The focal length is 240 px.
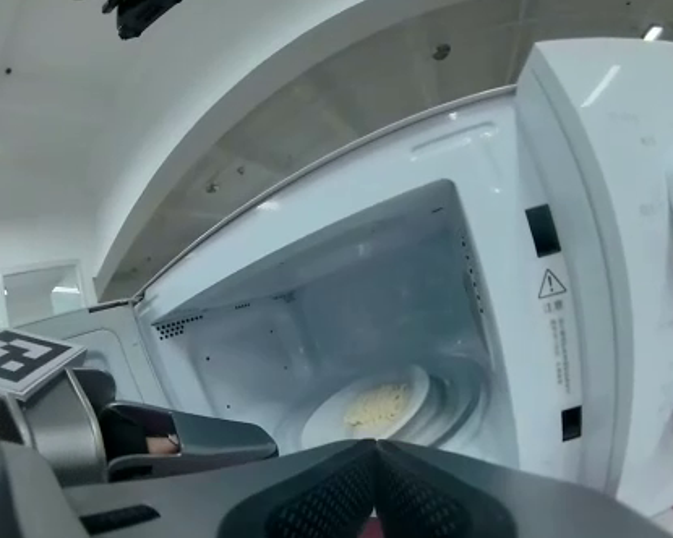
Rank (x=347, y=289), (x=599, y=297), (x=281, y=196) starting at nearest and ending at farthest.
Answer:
1. (x=599, y=297)
2. (x=281, y=196)
3. (x=347, y=289)

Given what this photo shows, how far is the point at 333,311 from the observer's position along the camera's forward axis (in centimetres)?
41.8

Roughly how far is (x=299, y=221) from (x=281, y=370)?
318 mm

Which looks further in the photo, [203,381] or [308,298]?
[308,298]

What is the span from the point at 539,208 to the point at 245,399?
14.43 inches

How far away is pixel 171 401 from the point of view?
0.202 m

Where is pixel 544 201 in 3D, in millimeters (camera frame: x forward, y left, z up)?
(81, -84, 32)

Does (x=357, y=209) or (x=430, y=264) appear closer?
(x=357, y=209)

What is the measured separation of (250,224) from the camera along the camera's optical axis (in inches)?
5.73

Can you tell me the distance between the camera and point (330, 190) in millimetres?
123

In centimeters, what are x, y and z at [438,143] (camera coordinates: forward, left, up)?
(10.0, -4.3, 5.8)

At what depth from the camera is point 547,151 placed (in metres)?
0.074

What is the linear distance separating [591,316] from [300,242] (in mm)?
141

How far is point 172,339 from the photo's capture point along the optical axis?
231 millimetres

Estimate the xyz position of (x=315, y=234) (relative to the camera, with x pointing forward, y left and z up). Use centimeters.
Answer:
(13.1, 1.1, 1.8)

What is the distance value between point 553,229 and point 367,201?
0.274 feet

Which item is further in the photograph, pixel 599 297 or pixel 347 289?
pixel 347 289

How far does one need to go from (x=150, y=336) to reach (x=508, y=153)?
1.007 ft

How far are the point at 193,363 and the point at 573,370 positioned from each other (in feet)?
1.054

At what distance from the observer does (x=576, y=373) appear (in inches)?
2.75

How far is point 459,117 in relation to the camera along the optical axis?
0.314 ft

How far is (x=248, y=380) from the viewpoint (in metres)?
0.321

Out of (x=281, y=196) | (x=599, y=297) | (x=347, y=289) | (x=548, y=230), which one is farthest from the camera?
(x=347, y=289)
